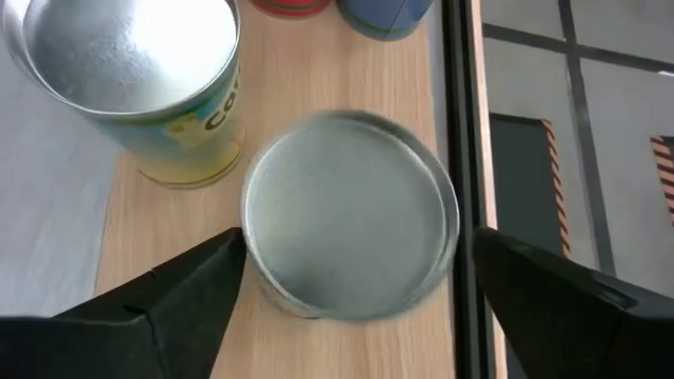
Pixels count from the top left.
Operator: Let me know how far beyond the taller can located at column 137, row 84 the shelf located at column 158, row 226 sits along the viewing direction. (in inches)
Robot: About 3.2 inches
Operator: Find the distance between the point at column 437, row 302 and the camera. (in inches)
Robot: About 8.1 inches
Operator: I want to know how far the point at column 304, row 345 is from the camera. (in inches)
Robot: About 7.3 inches
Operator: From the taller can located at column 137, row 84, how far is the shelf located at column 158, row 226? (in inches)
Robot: About 4.1 inches
